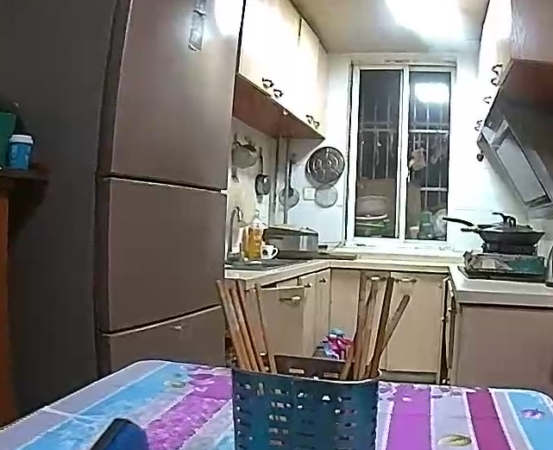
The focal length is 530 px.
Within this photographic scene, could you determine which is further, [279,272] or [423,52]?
[423,52]

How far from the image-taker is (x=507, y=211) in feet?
10.98

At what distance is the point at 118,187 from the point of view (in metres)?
1.17

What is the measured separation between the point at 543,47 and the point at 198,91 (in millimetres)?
1260

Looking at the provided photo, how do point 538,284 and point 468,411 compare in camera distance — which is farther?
point 538,284

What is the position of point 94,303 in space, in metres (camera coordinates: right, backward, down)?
(-0.420, -1.153, 0.169)

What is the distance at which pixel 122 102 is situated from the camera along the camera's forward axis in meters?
1.16

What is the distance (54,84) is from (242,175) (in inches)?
84.98

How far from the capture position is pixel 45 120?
1240 mm

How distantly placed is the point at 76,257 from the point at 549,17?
1.79 meters

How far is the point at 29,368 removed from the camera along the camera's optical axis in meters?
1.24

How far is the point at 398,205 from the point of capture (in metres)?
3.88

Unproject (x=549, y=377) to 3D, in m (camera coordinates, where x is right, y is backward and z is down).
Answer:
(0.986, -1.685, 0.547)

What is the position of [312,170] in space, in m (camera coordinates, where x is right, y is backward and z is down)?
(0.262, -3.901, -0.402)

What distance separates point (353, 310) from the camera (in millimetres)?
3373

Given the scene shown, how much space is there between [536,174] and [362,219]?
1780 millimetres

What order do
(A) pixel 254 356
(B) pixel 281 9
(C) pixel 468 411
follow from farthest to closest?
(B) pixel 281 9 > (C) pixel 468 411 > (A) pixel 254 356

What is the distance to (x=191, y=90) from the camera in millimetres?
1420

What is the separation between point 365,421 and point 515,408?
0.41m

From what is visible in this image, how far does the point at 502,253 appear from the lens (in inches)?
91.84

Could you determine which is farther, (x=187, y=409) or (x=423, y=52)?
(x=423, y=52)

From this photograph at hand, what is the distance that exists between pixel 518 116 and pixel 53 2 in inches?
80.45

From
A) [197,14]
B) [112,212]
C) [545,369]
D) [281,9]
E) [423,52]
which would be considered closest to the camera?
[112,212]
